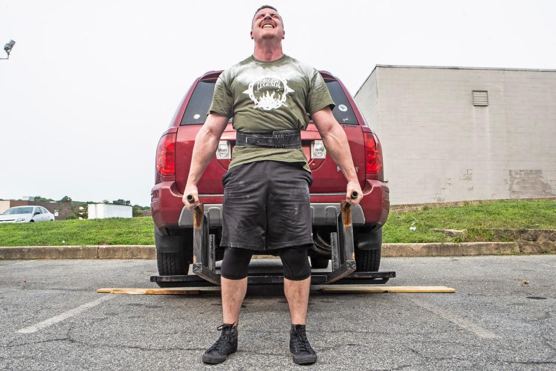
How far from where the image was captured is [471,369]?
205 cm

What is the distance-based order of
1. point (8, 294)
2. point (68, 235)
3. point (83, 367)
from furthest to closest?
point (68, 235) > point (8, 294) > point (83, 367)

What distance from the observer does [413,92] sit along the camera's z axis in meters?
20.3

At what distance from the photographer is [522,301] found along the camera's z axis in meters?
3.71

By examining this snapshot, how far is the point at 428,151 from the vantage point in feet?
66.6

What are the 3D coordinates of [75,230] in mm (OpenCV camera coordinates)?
(-4821, 1066, 10844)

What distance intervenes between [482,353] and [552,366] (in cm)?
31

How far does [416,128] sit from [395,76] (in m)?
2.53

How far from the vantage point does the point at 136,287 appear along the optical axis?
464 centimetres

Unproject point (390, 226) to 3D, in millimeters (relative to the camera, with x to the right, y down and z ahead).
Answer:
(2452, 906, 9992)

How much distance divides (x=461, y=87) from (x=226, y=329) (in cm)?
2074

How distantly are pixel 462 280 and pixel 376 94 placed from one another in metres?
16.5

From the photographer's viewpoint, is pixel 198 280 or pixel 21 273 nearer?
pixel 198 280

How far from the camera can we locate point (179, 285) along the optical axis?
389 cm

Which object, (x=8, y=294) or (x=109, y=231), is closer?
(x=8, y=294)

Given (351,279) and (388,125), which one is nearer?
(351,279)

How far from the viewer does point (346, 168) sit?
8.34ft

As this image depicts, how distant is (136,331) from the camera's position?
2.76m

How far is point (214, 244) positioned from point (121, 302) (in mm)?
1323

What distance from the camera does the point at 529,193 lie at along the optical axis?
2064cm

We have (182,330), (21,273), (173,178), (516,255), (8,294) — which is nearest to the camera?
(182,330)

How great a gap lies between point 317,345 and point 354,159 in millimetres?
1468

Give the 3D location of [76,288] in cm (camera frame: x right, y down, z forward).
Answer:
(-203, 103, 459)
